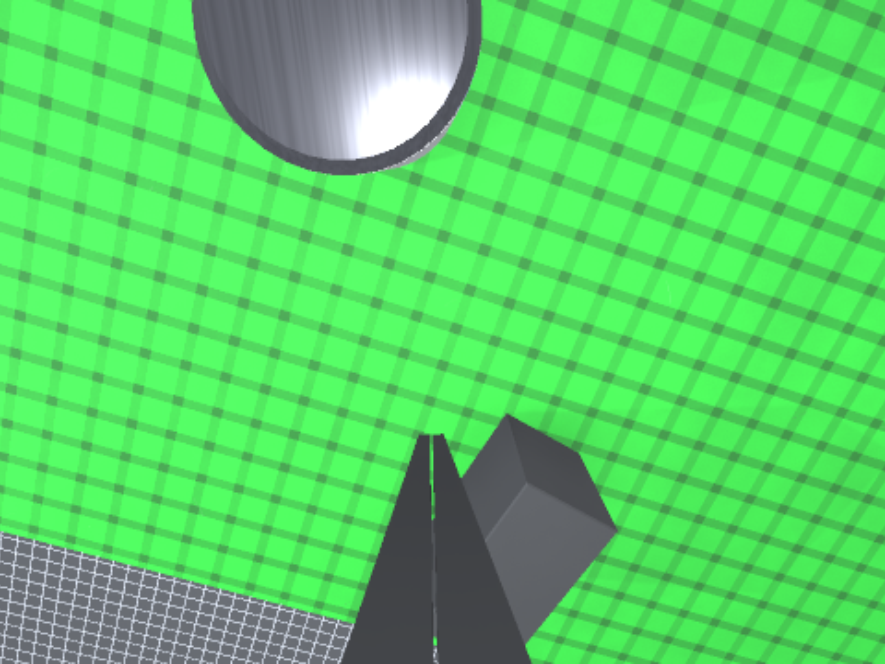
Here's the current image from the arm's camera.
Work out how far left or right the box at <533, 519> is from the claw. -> Right: 4.3 cm.
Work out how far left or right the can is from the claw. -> Left: 2.3 cm.
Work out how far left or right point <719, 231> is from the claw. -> Right: 13.8 cm.
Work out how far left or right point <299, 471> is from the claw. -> Left: 7.0 cm.
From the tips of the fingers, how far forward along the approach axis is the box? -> ~5.9 cm.
